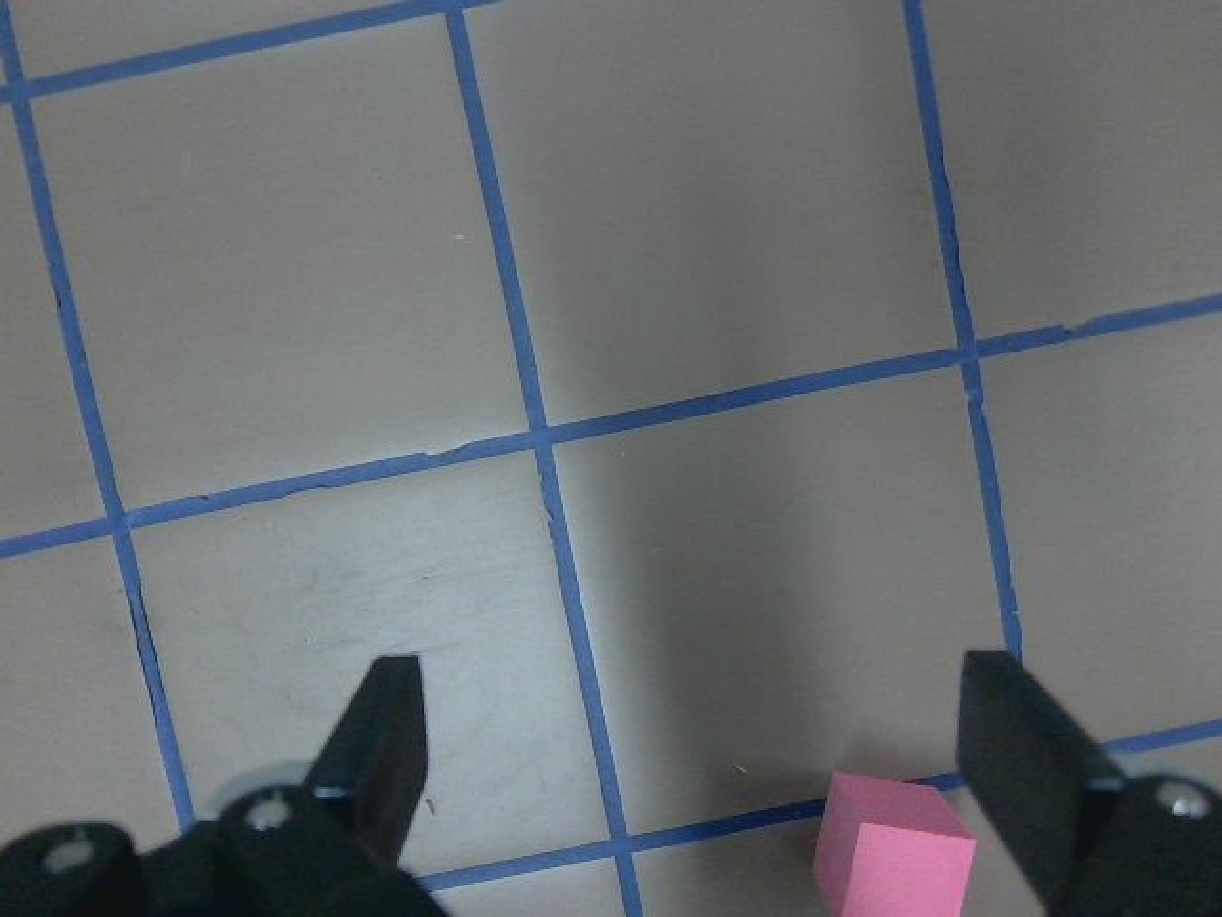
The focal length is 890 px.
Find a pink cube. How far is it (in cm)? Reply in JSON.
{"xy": [892, 858], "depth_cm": 44.8}
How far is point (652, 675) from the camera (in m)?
0.502
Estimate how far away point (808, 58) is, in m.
0.475
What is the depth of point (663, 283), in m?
0.484
